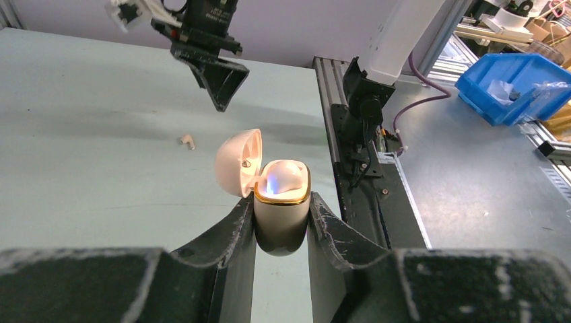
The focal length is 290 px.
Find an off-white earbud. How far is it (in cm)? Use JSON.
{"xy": [284, 171], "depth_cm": 11.5}
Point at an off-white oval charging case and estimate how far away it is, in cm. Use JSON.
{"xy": [280, 208], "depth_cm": 10.8}
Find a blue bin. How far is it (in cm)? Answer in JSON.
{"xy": [524, 70], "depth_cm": 78.7}
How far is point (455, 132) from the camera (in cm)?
65.2
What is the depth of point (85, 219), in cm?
37.5
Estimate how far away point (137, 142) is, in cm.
47.7
